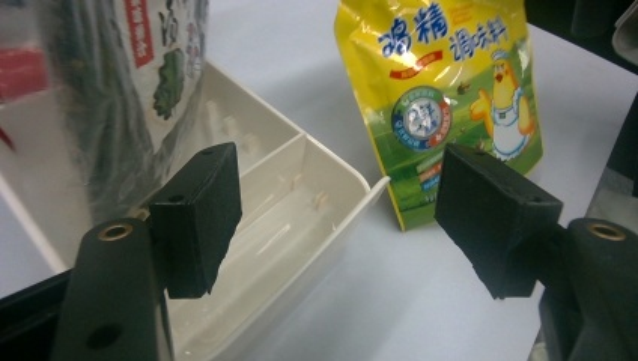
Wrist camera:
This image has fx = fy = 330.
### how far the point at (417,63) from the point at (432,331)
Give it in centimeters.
17.1cm

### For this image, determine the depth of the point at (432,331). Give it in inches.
8.0in

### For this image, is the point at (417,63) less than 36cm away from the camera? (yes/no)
yes

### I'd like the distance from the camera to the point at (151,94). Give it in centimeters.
13.4cm

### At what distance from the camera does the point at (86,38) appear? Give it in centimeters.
9.5cm

